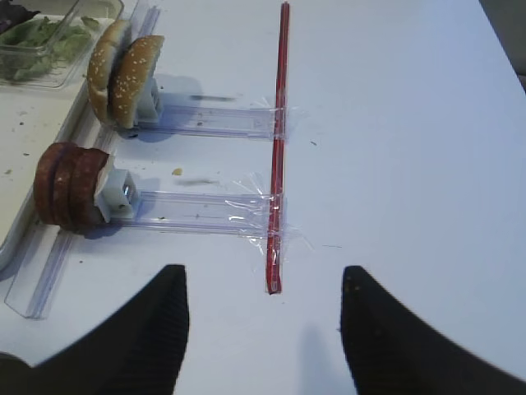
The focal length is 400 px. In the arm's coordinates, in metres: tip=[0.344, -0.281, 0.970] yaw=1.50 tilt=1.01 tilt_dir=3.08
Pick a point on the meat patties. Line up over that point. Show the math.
Meat patties: at (70, 185)
Spot straight below the gripper: (266, 381)
Gap right in the picture ≈ -0.138 m
Gap up in the picture ≈ 0.116 m
Picture right, in the arm's axes = (cos(yaw), sin(yaw)) = (cos(1.50), sin(1.50)) = (0.071, 0.997)
Picture up, in the arm's axes = (-sin(yaw), cos(yaw)) = (-0.997, 0.071)
Move = gap right · picture right + gap up · picture up = -0.138 · (0.071, 0.997) + 0.116 · (-0.997, 0.071) = (-0.125, -0.129) m
Goal = tip + move = (0.344, -0.281) + (-0.125, -0.129) = (0.219, -0.410) m
Distance to move = √((-0.125)² + (-0.129)²) = 0.180 m
Lined up before the move (within 0.02 m)? 0.180 ≥ 0.02, so no
